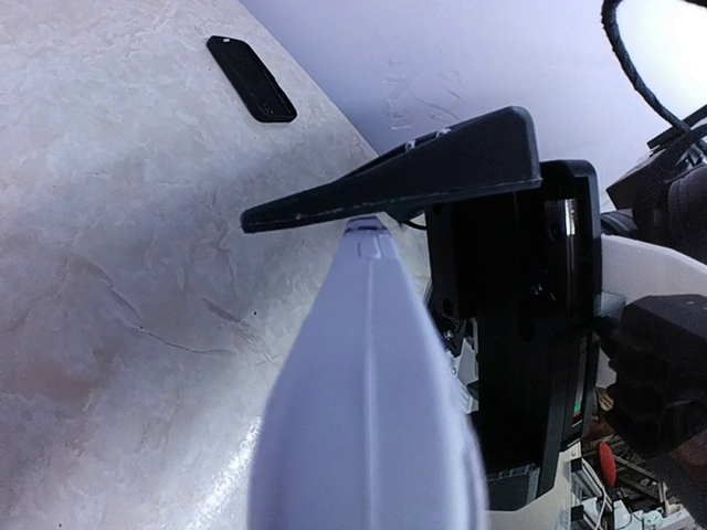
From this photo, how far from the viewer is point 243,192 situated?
0.351 m

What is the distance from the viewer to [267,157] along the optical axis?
403 millimetres

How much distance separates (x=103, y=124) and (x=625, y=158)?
734 mm

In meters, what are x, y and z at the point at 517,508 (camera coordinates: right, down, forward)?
(0.056, 0.084, 0.109)

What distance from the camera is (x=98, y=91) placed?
0.882 ft

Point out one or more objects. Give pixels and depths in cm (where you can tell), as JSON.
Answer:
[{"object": "pale lilac phone case", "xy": [370, 387]}, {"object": "black slab phone", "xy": [252, 80], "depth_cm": 43.8}]

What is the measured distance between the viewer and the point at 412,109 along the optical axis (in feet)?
2.094

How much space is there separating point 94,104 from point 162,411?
10.02 inches

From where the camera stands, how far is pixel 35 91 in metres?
0.218

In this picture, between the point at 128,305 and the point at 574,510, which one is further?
the point at 574,510

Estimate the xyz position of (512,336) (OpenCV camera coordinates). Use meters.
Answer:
(0.054, 0.024, 0.125)

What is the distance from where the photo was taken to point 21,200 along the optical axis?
0.614ft

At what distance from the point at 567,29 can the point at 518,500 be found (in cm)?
65.3

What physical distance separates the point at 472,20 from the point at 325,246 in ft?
1.490

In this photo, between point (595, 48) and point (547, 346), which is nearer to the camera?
point (547, 346)

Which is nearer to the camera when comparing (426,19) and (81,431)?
(81,431)

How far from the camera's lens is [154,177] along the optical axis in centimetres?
28.1

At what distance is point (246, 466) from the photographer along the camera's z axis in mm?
227
